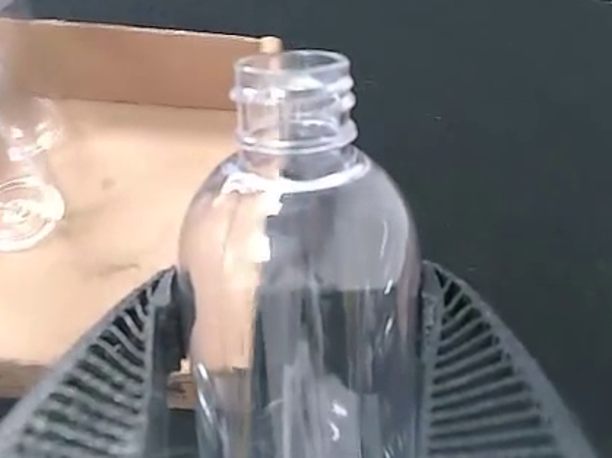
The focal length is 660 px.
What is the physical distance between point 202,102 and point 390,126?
0.097 meters

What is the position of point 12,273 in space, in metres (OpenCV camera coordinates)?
(-0.128, 0.019, 0.293)

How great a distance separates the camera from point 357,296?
105mm

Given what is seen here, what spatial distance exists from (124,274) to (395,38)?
19.5 cm

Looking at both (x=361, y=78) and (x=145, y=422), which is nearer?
(x=145, y=422)

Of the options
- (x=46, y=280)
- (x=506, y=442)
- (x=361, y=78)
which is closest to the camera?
(x=506, y=442)

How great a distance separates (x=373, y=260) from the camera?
0.107 meters

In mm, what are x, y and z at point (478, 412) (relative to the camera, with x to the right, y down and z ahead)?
(24, 25, 94)

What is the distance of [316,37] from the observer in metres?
0.365

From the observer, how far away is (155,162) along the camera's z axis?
1.064 feet

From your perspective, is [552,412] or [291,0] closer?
[552,412]

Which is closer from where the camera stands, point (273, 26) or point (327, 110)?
point (327, 110)

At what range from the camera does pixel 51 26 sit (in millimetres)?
299

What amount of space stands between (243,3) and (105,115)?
105 millimetres

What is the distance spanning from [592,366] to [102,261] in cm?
21.2

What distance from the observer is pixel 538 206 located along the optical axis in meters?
0.314

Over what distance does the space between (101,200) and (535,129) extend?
0.217 metres

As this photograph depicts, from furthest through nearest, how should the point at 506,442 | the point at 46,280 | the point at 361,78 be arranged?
the point at 361,78 → the point at 46,280 → the point at 506,442

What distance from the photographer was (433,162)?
1.065 feet

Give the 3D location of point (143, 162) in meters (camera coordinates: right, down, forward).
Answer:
(-0.079, -0.033, 0.324)

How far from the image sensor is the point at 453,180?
319 mm

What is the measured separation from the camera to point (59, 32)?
301mm
